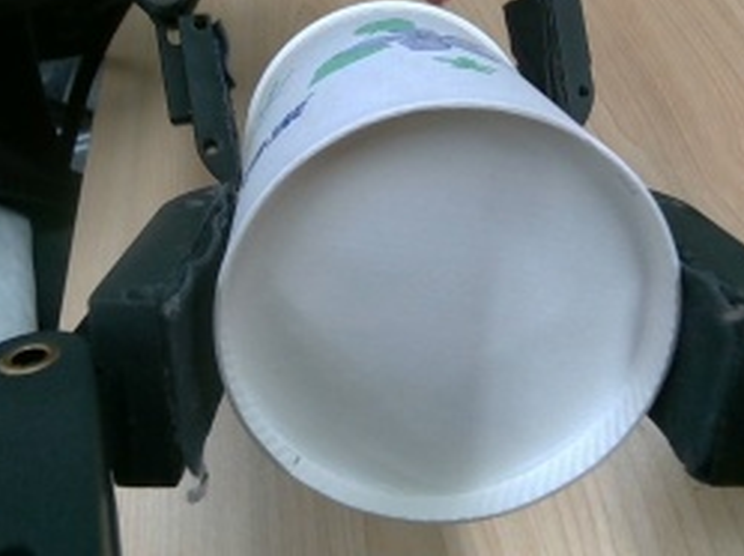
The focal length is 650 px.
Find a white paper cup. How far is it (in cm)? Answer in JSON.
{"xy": [449, 282], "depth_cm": 7.6}
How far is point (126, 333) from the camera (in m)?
0.069
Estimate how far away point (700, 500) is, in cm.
18.7
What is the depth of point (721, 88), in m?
0.285
